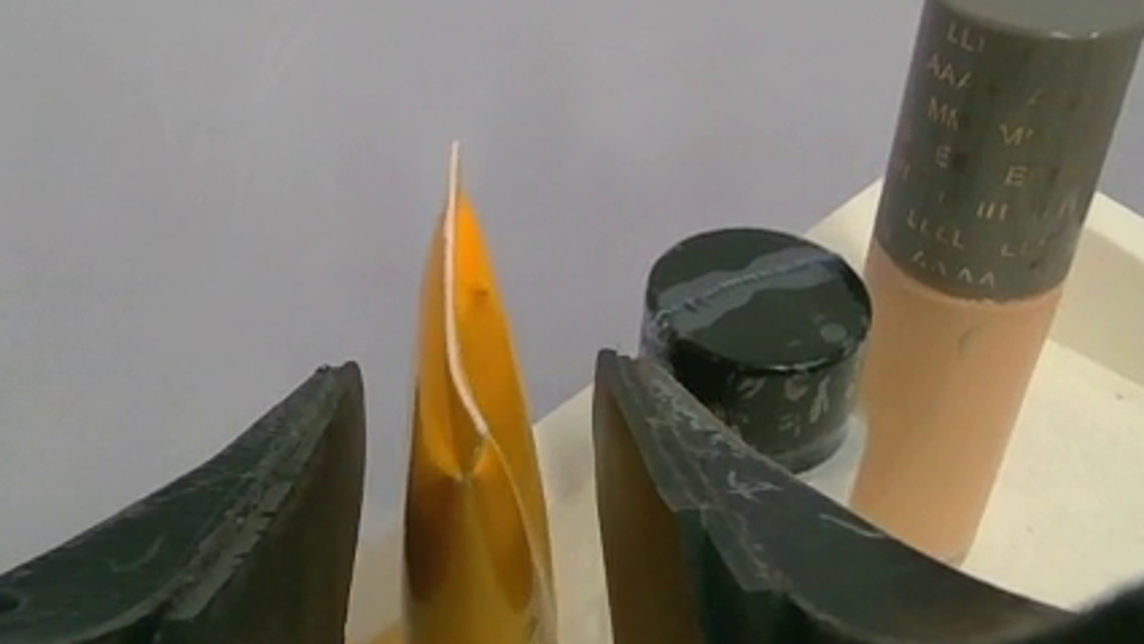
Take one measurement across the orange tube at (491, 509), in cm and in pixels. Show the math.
Actual span ≈ 1.6 cm
Edge pixels: (407, 509), (545, 509)
Apparent span = 545 - 407 = 138 px
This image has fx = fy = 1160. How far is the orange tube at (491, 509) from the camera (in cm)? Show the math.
Depth = focal length × actual span / apparent span = 1160 × 1.6 / 138 = 13.4 cm
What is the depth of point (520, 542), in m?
0.131
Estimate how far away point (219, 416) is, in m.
0.468
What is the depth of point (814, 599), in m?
0.071
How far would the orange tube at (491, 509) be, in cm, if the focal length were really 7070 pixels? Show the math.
Depth = focal length × actual span / apparent span = 7070 × 1.6 / 138 = 82.0 cm
